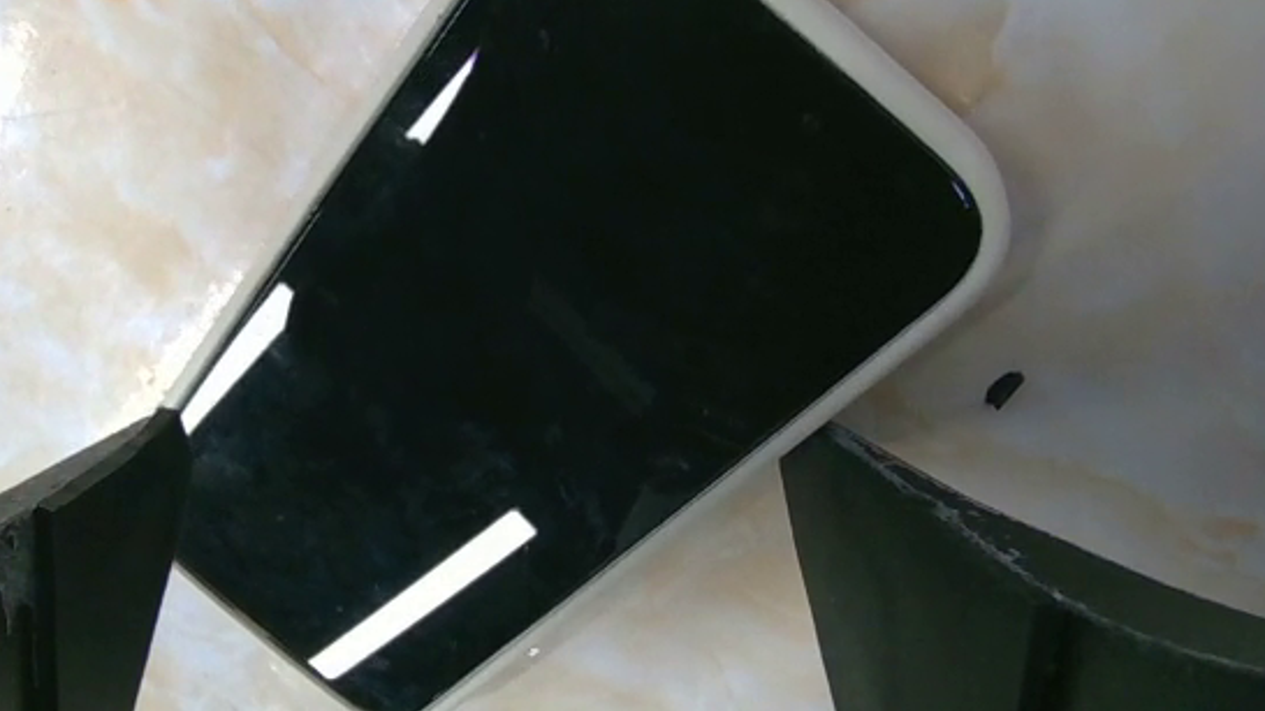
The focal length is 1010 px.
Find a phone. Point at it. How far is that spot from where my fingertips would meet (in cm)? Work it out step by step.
Where the fingertips would meet: at (485, 439), depth ≈ 14.9 cm
Phone: at (659, 218), depth ≈ 13.2 cm
Ahead = object depth - fingertip depth = 13.2 - 14.9 = -1.7 cm
Right of the fingertips ≈ 2.3 cm
Down from the fingertips ≈ -3.1 cm
Straight-line distance = sqrt(ahead^2 + right^2 + down^2) = sqrt((-1.7)^2 + 2.3^2 + (-3.1)^2) = 4.2 cm
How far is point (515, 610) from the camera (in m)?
0.170
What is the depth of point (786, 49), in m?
0.119
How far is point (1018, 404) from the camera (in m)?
0.139
